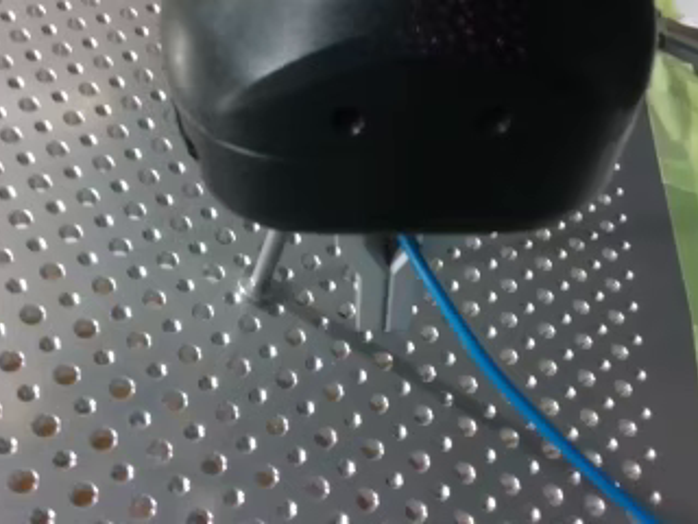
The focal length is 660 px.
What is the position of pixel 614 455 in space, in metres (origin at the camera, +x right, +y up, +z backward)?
(0.118, -0.086, -0.297)

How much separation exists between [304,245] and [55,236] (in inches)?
4.16

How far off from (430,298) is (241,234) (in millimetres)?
93

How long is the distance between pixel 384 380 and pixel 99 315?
0.392 feet

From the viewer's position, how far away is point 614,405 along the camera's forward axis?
0.312 m

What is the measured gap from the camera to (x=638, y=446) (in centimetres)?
30.3

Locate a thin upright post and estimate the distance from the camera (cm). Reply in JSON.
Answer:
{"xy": [265, 263], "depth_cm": 26.6}

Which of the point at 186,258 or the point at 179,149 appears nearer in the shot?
the point at 186,258

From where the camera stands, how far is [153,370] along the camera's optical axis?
25.4 centimetres

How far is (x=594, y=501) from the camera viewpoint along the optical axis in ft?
0.924

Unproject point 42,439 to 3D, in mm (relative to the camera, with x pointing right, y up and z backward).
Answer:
(-107, -62, -228)

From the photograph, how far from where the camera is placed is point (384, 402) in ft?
0.904

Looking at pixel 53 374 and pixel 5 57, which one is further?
pixel 5 57

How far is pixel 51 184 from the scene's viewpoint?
11.11 inches

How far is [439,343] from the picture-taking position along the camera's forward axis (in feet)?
0.983

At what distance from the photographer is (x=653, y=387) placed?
1.063 feet

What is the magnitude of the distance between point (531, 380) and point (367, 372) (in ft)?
0.263

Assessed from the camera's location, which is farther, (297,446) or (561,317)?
(561,317)

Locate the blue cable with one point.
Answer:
(496, 383)
